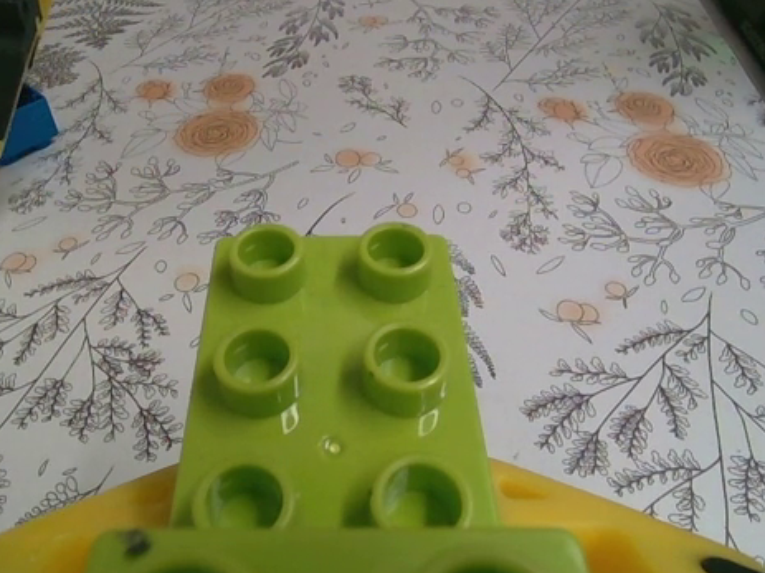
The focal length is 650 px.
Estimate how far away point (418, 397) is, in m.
0.066
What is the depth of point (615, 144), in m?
0.282
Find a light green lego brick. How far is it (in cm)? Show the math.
Location: (332, 418)
Opposite edges: (195, 375), (470, 375)
Span in pixels = 470 - 195 = 275 px
True span ≈ 3.1 cm
Depth = focal length × true span / span in pixels = 650 × 3.1 / 275 = 7.3 cm
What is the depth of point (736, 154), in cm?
27.3
